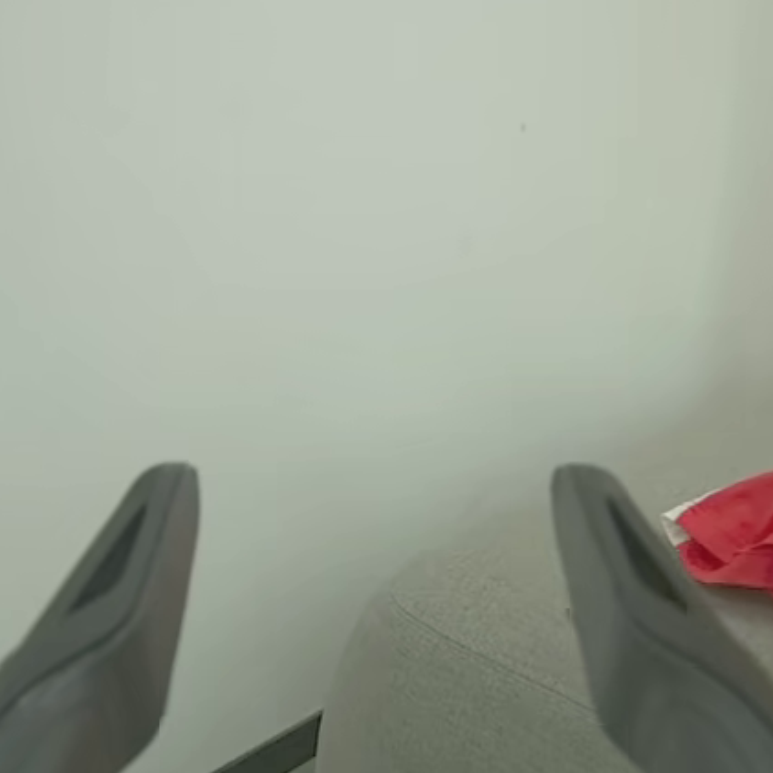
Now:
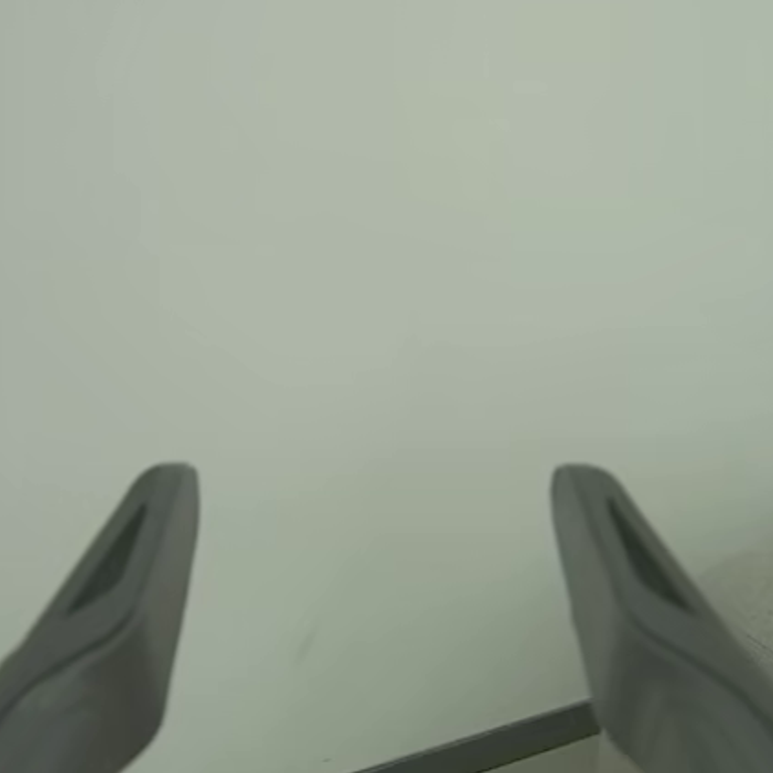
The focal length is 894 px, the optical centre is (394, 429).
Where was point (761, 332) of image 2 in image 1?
[430, 318]
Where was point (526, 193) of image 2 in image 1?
[162, 179]
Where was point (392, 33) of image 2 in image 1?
out of view
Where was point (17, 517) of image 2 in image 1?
out of view
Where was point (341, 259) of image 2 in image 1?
out of view
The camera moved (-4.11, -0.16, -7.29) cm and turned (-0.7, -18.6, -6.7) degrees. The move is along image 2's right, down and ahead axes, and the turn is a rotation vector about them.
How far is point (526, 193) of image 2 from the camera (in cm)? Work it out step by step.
Match in image 1: (162, 179)
Lens distortion: small
Without the rotation = (162, 179) rotated by (0.7, 18.6, 6.7) degrees = (487, 165)
Shift in x = 487 − 526 = -39 px
Pixels from centre = 487 − 394 = 93 px
Depth = (focal length × move right − pixels from centre × move ahead) / shift = (894 × (-4.11) − 93 × (-7.29)) / (-39) = (-3674.34 − (-677.97)) / (-39) = -2996.37 / (-39) = 76.8 cm
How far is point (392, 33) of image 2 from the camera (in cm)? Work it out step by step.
Match in image 1: out of view, so can't triangulate
Depth ≈ 66.4 cm
